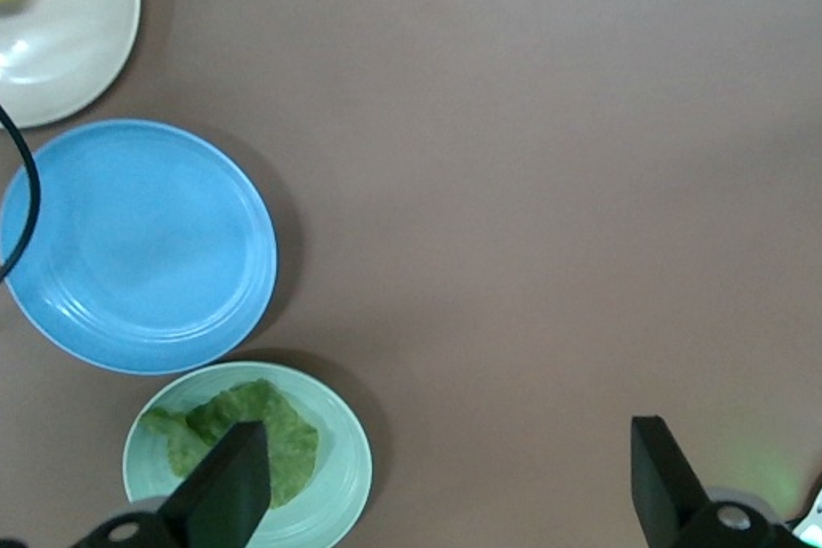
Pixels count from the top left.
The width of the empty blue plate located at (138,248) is one hundred seventy-eight millimetres.
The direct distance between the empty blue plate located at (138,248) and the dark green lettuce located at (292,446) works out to two hundred four millimetres.
